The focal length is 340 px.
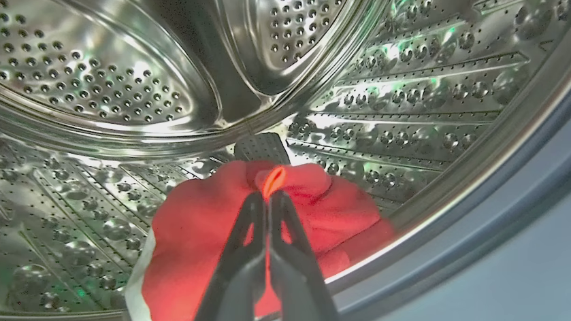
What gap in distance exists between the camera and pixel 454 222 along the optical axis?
0.199m

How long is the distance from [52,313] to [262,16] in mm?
333

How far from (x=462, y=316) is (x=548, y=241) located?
2.20 inches

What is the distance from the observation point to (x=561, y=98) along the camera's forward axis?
0.168 metres

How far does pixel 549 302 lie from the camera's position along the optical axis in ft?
0.492

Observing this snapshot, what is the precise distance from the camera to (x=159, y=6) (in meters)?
0.347

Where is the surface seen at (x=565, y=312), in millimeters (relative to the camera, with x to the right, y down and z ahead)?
(122, 66, 143)

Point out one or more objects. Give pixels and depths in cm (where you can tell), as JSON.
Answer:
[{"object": "seal", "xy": [523, 230], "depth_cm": 17.0}, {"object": "red garment", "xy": [197, 245]}, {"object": "drum", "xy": [47, 81]}]

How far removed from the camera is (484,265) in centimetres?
17.8

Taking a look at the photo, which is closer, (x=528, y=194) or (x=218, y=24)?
(x=528, y=194)

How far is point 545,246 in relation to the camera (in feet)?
0.522

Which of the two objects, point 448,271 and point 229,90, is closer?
point 448,271

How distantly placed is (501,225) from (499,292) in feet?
0.113

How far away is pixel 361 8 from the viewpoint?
38.9 centimetres

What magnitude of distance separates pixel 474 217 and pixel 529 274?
39mm

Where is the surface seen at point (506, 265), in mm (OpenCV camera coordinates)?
(112, 54, 170)

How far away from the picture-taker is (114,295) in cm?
20.4
